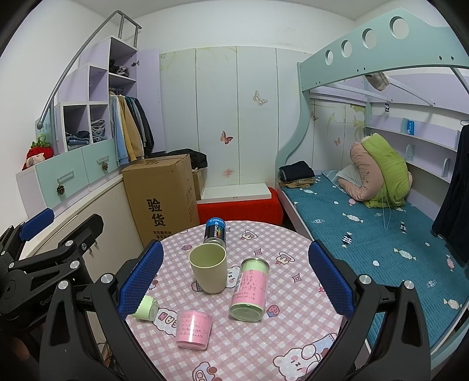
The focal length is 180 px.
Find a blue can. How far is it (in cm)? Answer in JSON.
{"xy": [215, 226], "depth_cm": 52.1}
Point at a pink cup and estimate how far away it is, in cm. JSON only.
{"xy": [193, 324], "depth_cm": 24.0}
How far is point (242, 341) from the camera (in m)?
0.25
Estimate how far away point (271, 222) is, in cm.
163.5
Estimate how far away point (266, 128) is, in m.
1.68
